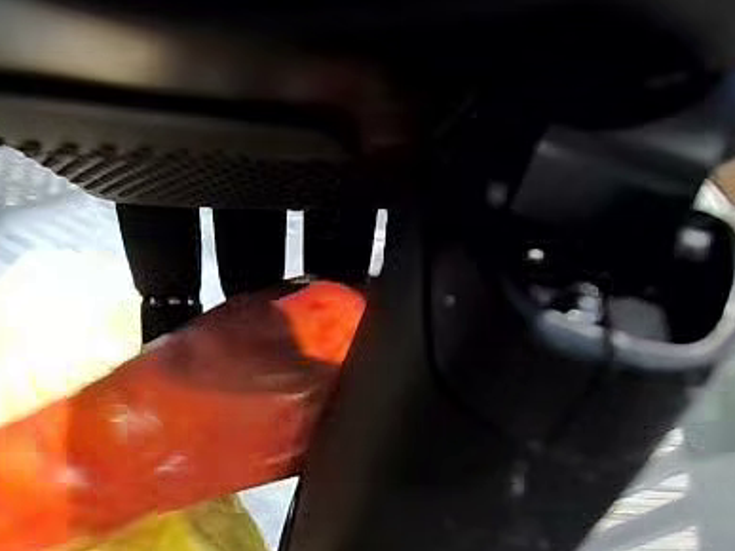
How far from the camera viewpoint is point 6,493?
0.289 ft

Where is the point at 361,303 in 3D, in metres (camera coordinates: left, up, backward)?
(0.001, -0.005, -0.103)

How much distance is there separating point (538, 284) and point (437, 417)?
0.02 m

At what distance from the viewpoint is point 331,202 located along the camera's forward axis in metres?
0.08

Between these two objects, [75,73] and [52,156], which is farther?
[52,156]

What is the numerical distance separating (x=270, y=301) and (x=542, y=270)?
5.9cm

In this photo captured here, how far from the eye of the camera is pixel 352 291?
107mm

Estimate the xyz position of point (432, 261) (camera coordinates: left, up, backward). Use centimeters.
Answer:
(-0.6, 0.1, -5.6)

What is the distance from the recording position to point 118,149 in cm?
7.1

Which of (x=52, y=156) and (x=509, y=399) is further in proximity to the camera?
(x=52, y=156)

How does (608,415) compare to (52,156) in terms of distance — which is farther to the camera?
(52,156)

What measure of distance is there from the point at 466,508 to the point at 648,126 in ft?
0.14

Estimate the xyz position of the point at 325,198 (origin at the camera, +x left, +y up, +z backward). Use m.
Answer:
(0.006, 0.010, -0.081)

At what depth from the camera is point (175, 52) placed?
53 millimetres

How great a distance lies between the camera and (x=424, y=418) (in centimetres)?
5.8

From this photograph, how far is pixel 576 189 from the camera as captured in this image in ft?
0.19

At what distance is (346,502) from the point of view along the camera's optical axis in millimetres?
68

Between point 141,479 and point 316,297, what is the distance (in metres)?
0.04

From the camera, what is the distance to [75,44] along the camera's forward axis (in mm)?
52

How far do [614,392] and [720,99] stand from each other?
2.8cm

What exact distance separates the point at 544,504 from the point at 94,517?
0.233ft
